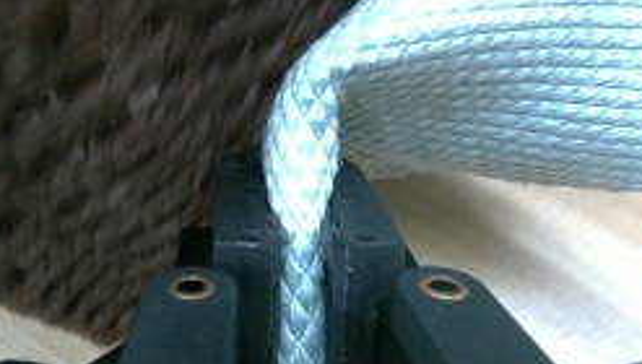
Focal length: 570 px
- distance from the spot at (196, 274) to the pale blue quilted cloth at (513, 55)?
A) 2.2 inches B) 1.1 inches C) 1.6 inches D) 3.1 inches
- A
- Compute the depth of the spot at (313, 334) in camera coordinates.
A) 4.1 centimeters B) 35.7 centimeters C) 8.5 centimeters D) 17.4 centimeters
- C
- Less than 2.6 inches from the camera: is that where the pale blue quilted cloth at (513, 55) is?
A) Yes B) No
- B
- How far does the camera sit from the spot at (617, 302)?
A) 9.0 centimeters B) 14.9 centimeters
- B
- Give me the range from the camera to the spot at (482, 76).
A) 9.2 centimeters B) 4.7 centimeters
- A
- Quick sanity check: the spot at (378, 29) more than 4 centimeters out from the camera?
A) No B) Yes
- B
